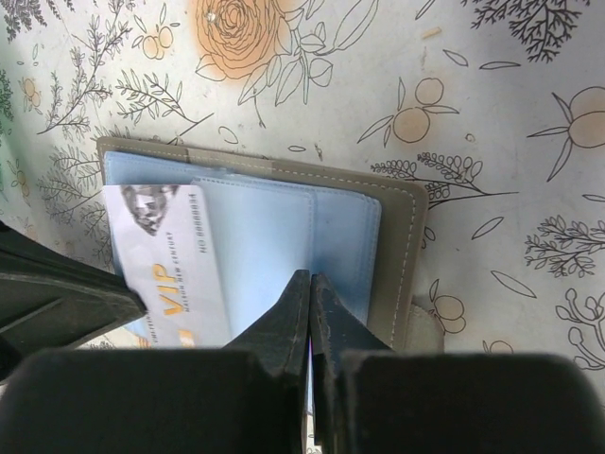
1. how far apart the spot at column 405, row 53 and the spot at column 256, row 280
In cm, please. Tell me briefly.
approx 9.6 cm
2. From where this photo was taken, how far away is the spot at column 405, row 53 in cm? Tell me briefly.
Estimated at 12.2 cm.
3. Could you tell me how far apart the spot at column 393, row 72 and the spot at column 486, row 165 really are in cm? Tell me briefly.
4.0 cm
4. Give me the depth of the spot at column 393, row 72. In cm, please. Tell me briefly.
12.5 cm, roughly.
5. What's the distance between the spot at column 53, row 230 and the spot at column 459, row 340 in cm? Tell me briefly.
My estimate is 24.5 cm.
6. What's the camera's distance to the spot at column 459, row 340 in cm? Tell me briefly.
The camera is 13.3 cm from the spot at column 459, row 340.
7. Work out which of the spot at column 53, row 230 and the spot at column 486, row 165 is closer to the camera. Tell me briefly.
The spot at column 486, row 165 is nearer.
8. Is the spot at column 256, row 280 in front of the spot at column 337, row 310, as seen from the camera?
Nope.
